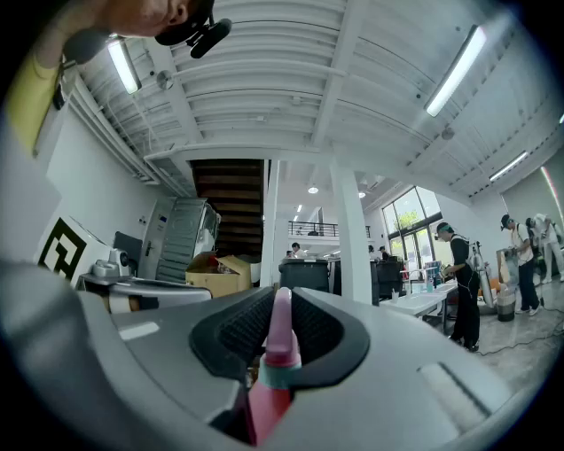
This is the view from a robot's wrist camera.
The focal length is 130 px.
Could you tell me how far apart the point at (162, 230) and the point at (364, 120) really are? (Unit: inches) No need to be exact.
180 inches

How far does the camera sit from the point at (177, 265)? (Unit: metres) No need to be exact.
1.30 metres

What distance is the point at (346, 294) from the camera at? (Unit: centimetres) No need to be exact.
118 centimetres

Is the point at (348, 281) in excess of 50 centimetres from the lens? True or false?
true

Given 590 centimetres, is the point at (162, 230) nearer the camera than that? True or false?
true

